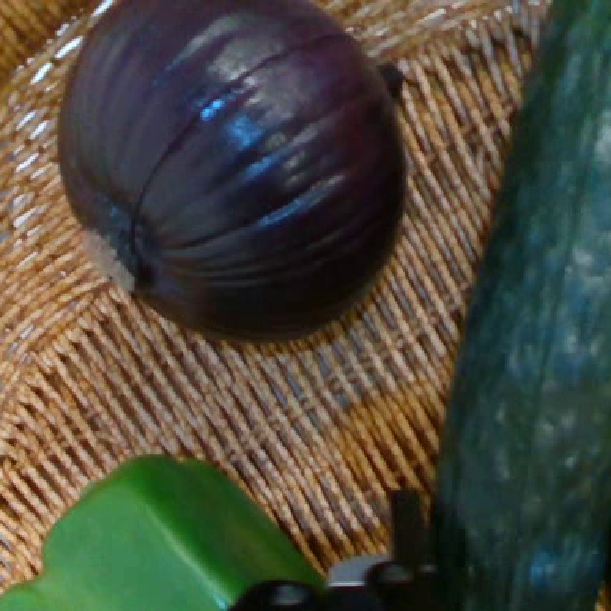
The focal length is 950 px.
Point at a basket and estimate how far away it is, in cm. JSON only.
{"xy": [0, 377], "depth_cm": 27.1}
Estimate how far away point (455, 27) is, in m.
0.236
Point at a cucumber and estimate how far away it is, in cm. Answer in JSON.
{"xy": [610, 133], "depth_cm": 16.0}
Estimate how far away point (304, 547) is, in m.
0.249
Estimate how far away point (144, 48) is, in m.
0.181
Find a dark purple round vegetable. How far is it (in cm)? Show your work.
Position in the image: (232, 156)
Edges: (62, 170), (403, 170)
Size in the image = 403 - 62 = 341 px
Physical size ≈ 7.0 cm
Depth = focal length × physical size / size in the image = 950 × 7.0 / 341 = 19.5 cm
